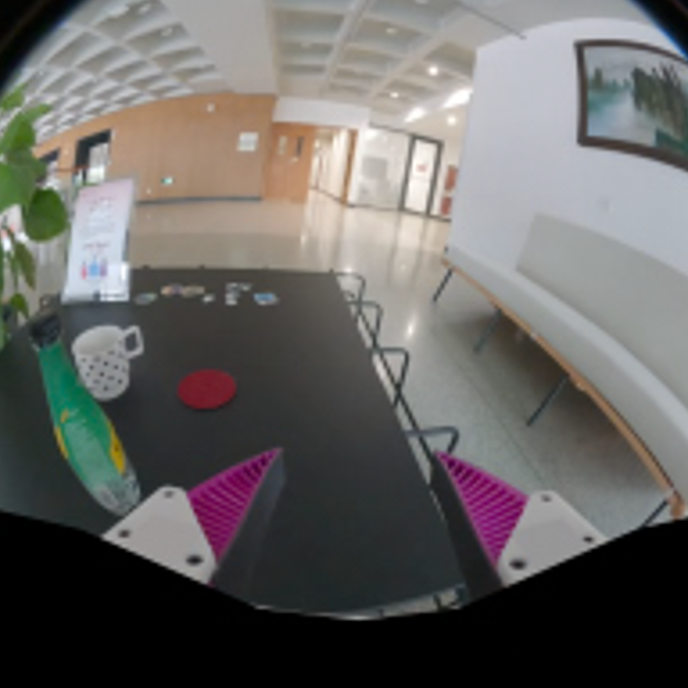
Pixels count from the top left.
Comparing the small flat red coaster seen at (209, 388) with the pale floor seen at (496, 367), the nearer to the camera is the small flat red coaster.
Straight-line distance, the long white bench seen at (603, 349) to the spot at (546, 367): 0.78 m.
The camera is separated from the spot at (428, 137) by 5.47 m.
